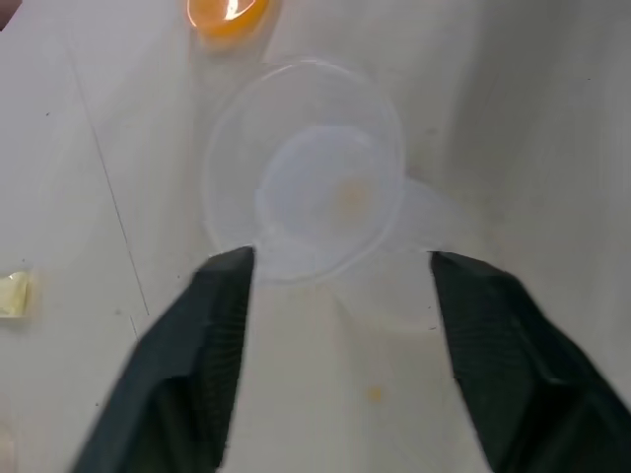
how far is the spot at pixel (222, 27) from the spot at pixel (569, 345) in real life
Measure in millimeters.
~425 millimeters.
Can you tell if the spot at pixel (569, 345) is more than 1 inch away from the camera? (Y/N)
Y.
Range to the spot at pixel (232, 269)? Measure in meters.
~0.081 meters.
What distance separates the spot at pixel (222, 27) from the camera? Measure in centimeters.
~39.2 centimeters.
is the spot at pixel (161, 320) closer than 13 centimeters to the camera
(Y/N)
Y.
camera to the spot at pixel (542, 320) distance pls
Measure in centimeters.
~6.6 centimeters.
